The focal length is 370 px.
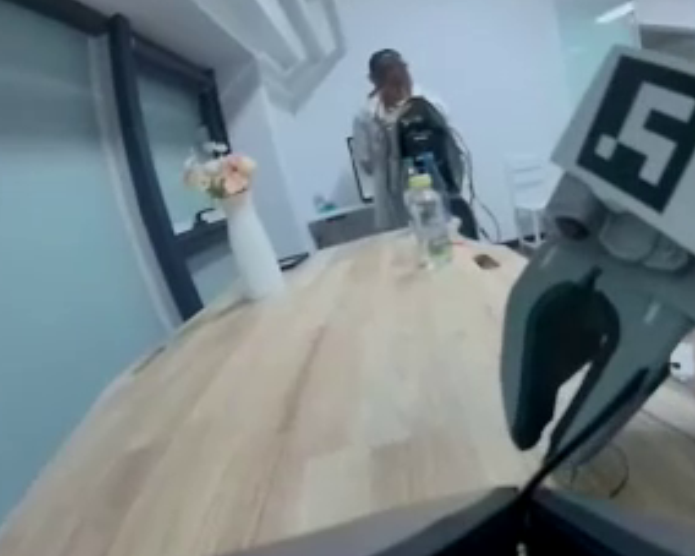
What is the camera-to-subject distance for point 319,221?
297.6 centimetres

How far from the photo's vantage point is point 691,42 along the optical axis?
2432mm

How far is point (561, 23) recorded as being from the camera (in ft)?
9.22

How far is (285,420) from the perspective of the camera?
0.36 meters

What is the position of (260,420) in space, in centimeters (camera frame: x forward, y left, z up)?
(37.9, 9.3, -13.8)

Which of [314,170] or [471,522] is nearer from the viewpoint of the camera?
[471,522]

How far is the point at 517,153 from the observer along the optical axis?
311.6cm

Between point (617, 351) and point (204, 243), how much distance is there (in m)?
2.03

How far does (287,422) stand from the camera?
1.177 ft

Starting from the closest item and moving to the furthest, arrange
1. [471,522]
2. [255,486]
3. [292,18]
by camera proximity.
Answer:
[471,522], [255,486], [292,18]

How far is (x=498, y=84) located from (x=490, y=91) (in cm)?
10.2

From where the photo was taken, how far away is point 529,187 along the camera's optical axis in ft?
10.39

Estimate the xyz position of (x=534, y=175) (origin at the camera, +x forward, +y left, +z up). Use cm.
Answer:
(313.6, -167.2, 102.3)

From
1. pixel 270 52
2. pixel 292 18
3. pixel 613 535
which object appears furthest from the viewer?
pixel 270 52

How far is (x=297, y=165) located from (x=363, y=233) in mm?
922

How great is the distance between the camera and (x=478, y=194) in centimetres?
323.7

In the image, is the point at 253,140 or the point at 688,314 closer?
the point at 688,314

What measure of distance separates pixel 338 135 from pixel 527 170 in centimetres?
172.3

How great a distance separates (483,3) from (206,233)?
9.900ft

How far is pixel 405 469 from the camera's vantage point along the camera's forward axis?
9.44 inches

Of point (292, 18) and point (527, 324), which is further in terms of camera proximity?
point (292, 18)

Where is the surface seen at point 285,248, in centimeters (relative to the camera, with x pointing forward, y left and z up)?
(244.6, 38.5, 18.0)

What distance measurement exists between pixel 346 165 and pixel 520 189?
158.8 centimetres
